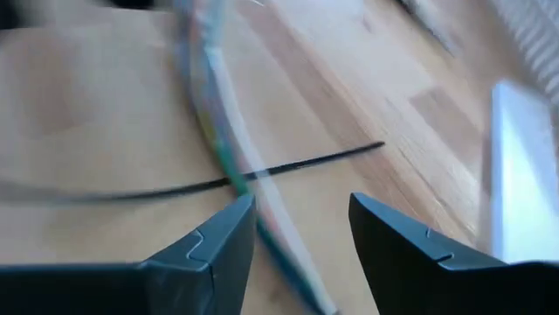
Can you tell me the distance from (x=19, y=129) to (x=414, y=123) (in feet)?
0.91

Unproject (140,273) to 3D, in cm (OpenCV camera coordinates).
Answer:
(-1.7, 1.4, 3.5)

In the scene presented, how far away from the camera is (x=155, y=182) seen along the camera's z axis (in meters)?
0.17

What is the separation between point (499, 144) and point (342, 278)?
18.2cm

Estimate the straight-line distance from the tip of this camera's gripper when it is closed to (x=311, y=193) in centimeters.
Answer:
8.0

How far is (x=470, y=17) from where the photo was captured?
320mm

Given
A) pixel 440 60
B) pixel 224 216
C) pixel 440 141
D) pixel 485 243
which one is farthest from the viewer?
pixel 440 60

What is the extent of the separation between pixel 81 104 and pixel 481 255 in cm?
22.5

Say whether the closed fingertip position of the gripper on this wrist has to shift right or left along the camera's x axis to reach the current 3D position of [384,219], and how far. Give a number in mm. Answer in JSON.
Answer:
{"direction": "right", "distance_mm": 20}

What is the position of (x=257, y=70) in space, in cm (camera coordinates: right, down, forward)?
(-1.8, -7.0, 22.8)

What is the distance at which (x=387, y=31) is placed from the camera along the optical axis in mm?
281

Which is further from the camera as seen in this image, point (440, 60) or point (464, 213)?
point (440, 60)

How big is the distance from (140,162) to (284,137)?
97 millimetres

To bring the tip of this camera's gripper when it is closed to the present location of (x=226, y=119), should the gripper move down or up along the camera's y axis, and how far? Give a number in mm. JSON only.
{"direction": "up", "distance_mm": 46}

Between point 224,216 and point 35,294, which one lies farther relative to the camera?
point 224,216

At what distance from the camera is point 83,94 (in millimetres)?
192

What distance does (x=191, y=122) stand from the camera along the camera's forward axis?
19.6cm

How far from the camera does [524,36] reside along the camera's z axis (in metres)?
0.29

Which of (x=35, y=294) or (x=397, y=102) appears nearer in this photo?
(x=35, y=294)

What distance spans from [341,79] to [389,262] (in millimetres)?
191

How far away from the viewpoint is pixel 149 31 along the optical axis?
8.91 inches

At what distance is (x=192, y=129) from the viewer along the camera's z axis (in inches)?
7.65

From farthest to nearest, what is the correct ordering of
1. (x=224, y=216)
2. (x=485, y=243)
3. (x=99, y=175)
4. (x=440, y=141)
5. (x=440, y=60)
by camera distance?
(x=440, y=60)
(x=440, y=141)
(x=485, y=243)
(x=99, y=175)
(x=224, y=216)

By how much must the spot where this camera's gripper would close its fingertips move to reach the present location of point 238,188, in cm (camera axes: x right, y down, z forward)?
(-3.7, 0.1, 7.2)

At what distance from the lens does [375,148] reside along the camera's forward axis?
0.21 meters

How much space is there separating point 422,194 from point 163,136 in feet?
0.61

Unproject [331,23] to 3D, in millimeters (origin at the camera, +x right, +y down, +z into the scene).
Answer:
(50, -129, 271)
